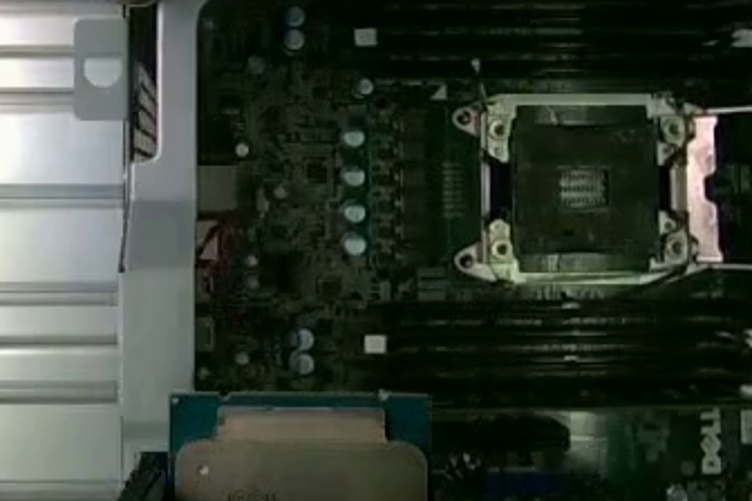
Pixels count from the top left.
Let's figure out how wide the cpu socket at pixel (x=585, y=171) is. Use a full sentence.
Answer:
The physical width of the cpu socket at pixel (x=585, y=171) comes out to 3.1 inches.
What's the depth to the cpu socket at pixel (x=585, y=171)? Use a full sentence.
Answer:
From the lens, the cpu socket at pixel (x=585, y=171) is about 13.8 inches away.
